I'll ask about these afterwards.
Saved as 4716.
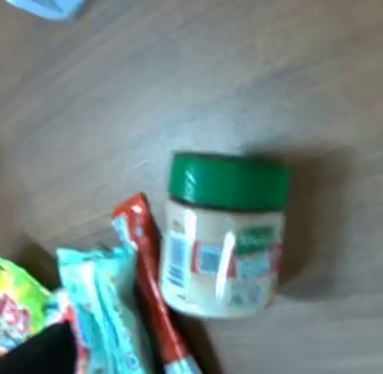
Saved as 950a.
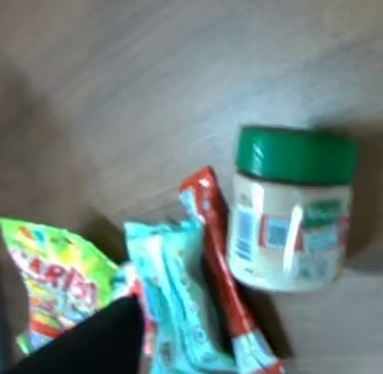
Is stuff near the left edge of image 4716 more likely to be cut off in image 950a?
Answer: no
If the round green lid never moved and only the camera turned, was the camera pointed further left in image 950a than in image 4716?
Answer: yes
